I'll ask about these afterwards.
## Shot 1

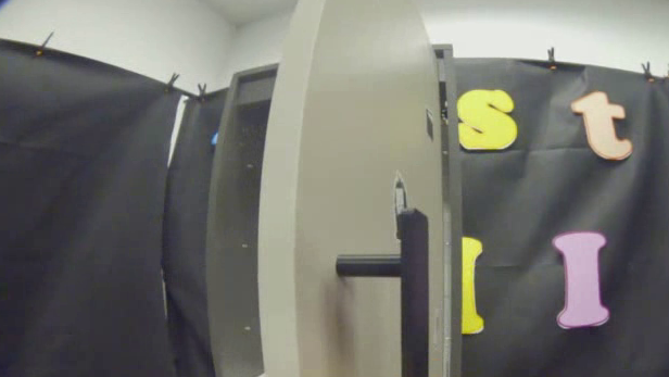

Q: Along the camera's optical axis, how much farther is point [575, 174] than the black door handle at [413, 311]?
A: The range offset of point [575, 174] beyond the black door handle at [413, 311] is 0.630 metres.
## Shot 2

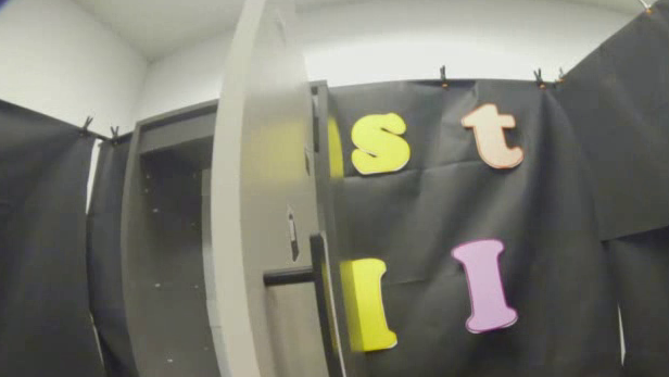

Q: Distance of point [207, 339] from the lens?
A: The distance between the lens and point [207, 339] is 0.602 metres.
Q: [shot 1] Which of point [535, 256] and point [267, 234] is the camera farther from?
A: Of point [535, 256] and point [267, 234], the more remote from the camera is point [535, 256].
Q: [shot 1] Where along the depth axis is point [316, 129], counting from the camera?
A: By my estimate, point [316, 129] is 0.127 metres from the camera.
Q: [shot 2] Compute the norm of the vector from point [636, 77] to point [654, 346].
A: The distance from point [636, 77] to point [654, 346] is 0.763 metres.
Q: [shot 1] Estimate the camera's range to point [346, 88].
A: The camera sees point [346, 88] at a depth of 0.153 metres.
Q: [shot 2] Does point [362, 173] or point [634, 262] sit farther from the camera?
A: Between point [362, 173] and point [634, 262], the object deeper in the scene is point [362, 173].
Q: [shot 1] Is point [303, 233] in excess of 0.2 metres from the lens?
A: no
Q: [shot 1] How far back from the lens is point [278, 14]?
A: The distance from the camera to point [278, 14] comes out to 1.549 metres.
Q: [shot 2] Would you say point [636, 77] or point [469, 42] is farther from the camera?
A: Of point [636, 77] and point [469, 42], the one sitting further away is point [469, 42].
